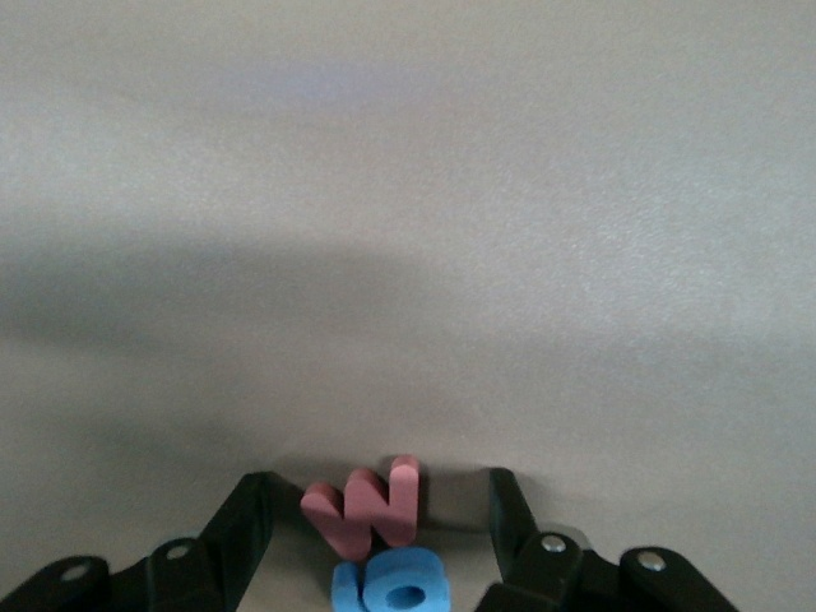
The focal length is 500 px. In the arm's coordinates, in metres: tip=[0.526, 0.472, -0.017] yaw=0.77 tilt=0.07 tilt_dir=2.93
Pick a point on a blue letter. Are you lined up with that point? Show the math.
Blue letter: pixel (406, 588)
Where the gripper would land: (378, 487)
Error right in the picture ~ 0.010 m
Error up in the picture ~ -0.024 m
Picture right, in the arm's axes = (cos(yaw), sin(yaw)) = (cos(0.77), sin(0.77)) = (0.718, 0.696)
Picture up, in the arm's axes = (-sin(yaw), cos(yaw)) = (-0.696, 0.718)
Move = error right * picture right + error up * picture up = 0.010 * (0.718, 0.696) + (-0.024) * (-0.696, 0.718) = (0.024, -0.010) m
Goal = tip + move = (0.526, 0.472) + (0.024, -0.010) = (0.550, 0.462) m
Distance to move = sqrt(0.024**2 + (-0.010)**2) = 0.026 m
Lined up (within 0.02 m)? 0.026 >= 0.02, so no
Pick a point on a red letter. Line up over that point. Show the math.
Red letter: pixel (366, 511)
Where the gripper would land: (378, 487)
Error right in the picture ~ -0.001 m
Error up in the picture ~ 0.001 m
Picture right, in the arm's axes = (cos(yaw), sin(yaw)) = (cos(0.77), sin(0.77)) = (0.718, 0.696)
Picture up, in the arm's axes = (-sin(yaw), cos(yaw)) = (-0.696, 0.718)
Move = error right * picture right + error up * picture up = -0.001 * (0.718, 0.696) + 0.001 * (-0.696, 0.718) = (-0.001, 0.000) m
Goal = tip + move = (0.526, 0.472) + (-0.001, 0.000) = (0.525, 0.472) m
Distance to move = sqrt((-0.001)**2 + 0.000**2) = 0.001 m
Already lined up (within 0.02 m)? 0.001 < 0.02, so yes
